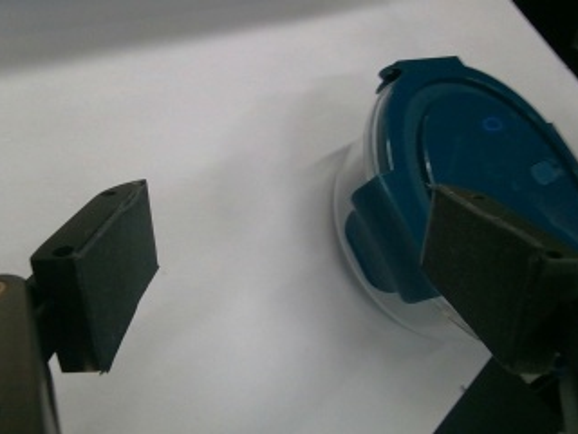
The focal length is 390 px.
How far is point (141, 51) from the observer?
0.671 ft

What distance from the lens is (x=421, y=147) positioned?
6.66 inches

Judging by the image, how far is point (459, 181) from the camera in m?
0.173

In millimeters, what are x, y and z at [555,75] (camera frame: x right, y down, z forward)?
(289, -155, 443)

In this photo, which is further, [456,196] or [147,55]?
[147,55]

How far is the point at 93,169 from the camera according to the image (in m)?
0.169

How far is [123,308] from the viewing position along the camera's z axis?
3.50 inches

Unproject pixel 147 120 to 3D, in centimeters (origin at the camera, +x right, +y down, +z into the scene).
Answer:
(-7.1, -4.8, 19.0)

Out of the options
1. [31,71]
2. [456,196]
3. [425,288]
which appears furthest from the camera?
[31,71]

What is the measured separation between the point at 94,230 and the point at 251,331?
0.111m

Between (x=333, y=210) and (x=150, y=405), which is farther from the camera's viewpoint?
(x=333, y=210)

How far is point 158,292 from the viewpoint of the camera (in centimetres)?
16.2

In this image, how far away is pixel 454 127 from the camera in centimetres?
18.6

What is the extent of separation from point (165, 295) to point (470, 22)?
15.85 inches

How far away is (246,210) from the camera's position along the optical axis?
0.198 metres

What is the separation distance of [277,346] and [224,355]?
25 mm

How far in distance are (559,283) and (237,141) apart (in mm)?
166

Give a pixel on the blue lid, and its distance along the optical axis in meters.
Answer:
[503, 172], 0.189 meters
